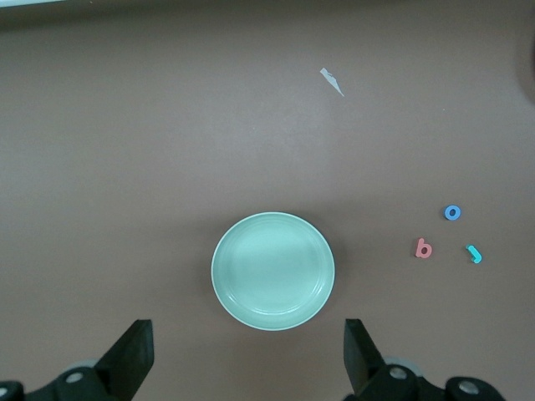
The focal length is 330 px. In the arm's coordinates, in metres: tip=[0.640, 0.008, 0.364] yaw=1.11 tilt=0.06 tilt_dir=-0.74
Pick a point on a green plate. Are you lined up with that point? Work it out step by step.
Green plate: pixel (272, 262)
Going straight down, the gripper lands at: (267, 211)
Error right in the image ≈ 0.006 m
Error up in the image ≈ -0.089 m
Image right, in the arm's axes = (cos(yaw), sin(yaw)) = (cos(1.11), sin(1.11)) = (0.445, 0.896)
Image up, in the arm's axes = (-sin(yaw), cos(yaw)) = (-0.896, 0.445)
Move = error right · image right + error up · image up = 0.006 · (0.445, 0.896) + (-0.089) · (-0.896, 0.445) = (0.082, -0.034) m
New position = tip + move = (0.640, 0.008) + (0.082, -0.034) = (0.722, -0.026) m
Distance to move = √(0.082² + (-0.034)²) = 0.089 m
Lined up (within 0.02 m)? 0.089 ≥ 0.02, so no
